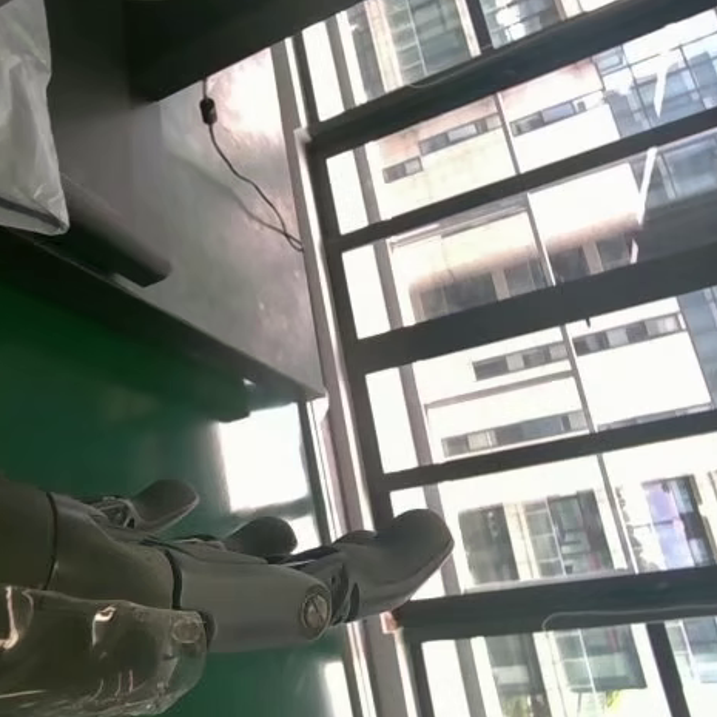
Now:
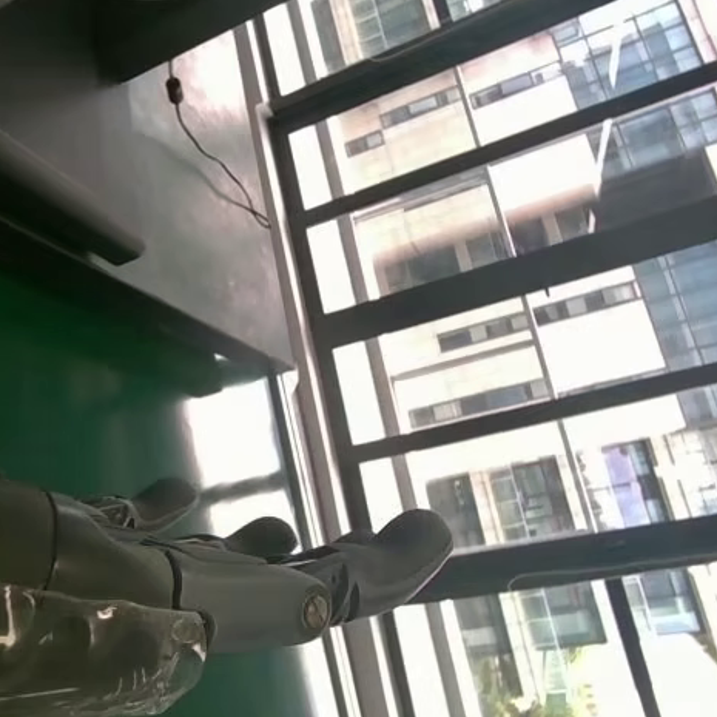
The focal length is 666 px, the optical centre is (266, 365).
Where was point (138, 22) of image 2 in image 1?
[172, 44]
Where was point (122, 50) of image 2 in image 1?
[156, 71]
